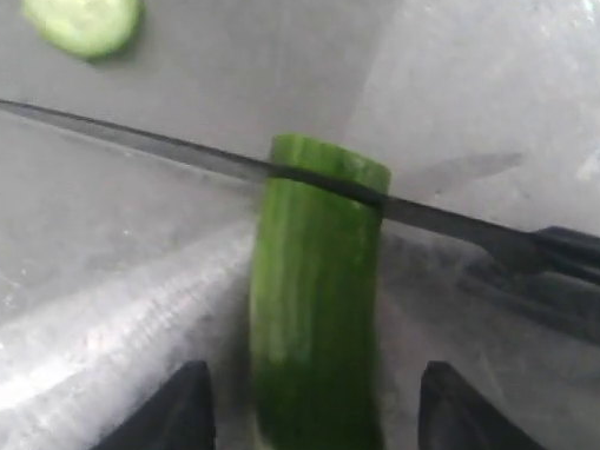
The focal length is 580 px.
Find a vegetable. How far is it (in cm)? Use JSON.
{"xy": [318, 383], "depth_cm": 10.7}
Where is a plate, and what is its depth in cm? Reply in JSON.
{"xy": [77, 288], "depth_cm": 11.9}
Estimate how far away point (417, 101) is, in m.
0.14
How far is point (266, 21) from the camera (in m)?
0.13
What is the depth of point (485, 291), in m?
0.14
